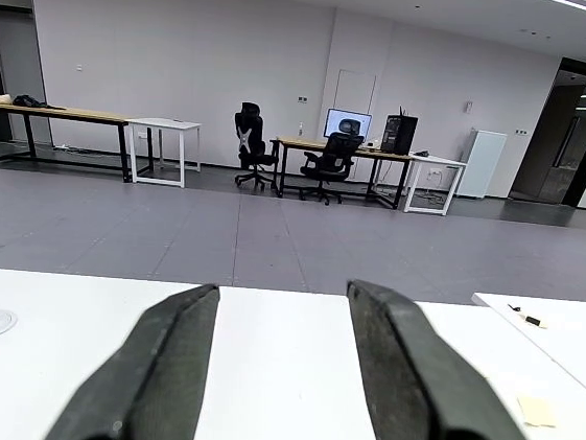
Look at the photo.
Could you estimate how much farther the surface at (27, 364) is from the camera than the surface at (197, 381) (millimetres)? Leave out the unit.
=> 209
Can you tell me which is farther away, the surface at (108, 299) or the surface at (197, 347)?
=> surface at (108, 299)
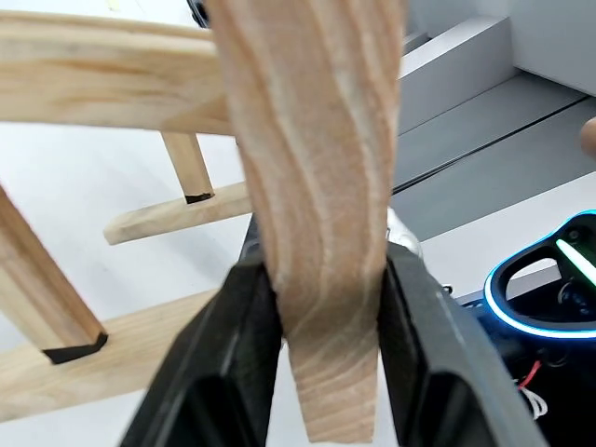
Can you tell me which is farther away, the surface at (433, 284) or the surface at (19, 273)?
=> surface at (19, 273)
